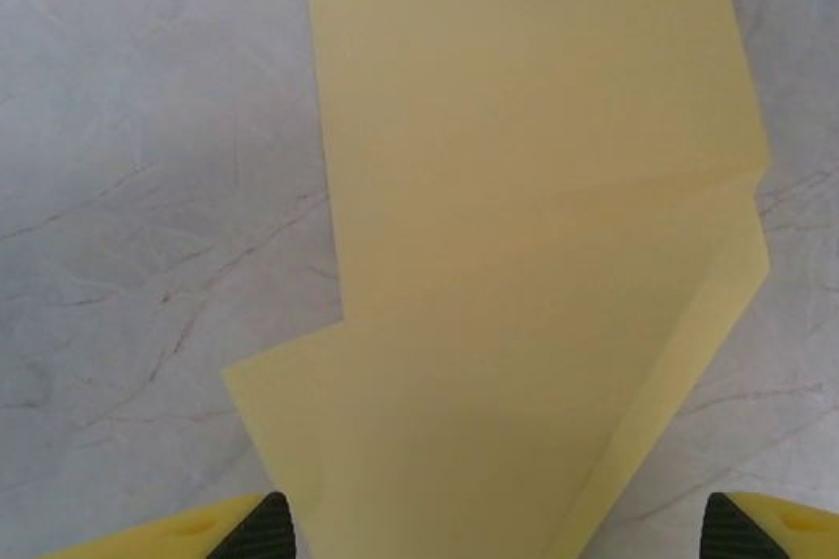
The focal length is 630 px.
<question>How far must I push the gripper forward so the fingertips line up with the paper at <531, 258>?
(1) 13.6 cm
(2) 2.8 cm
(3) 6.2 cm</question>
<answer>3</answer>
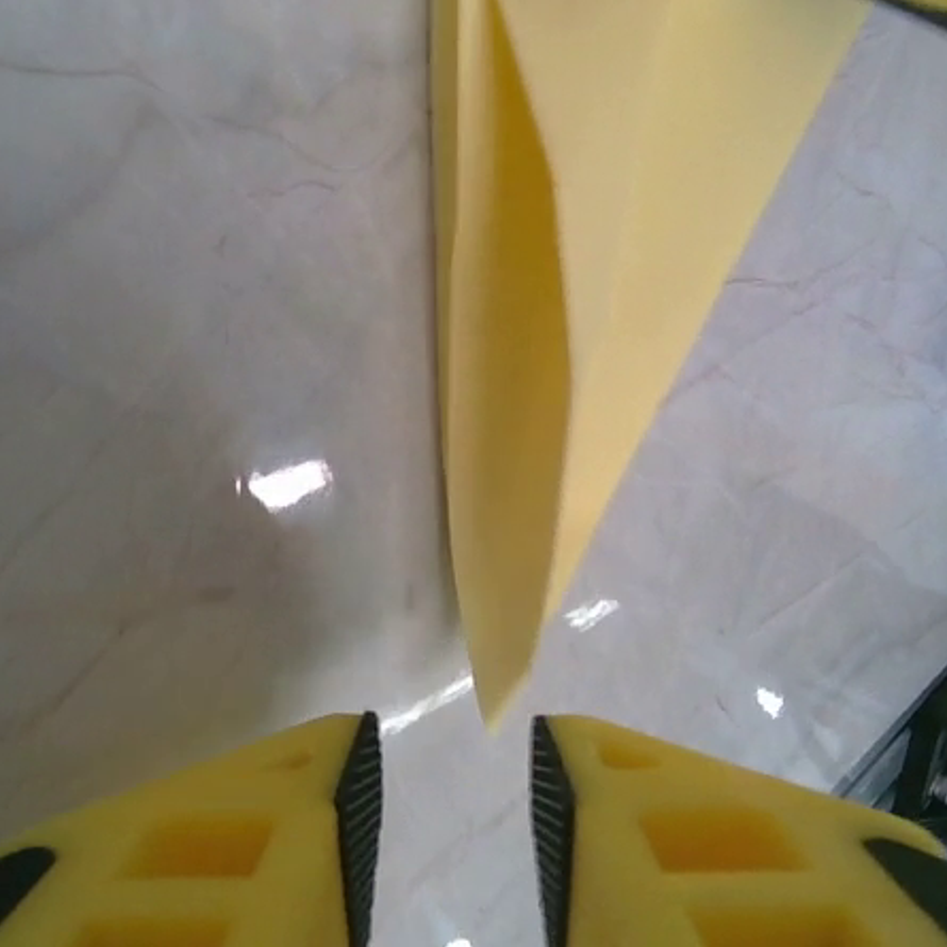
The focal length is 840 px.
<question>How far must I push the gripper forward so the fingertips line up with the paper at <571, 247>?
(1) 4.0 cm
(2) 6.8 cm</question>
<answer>1</answer>
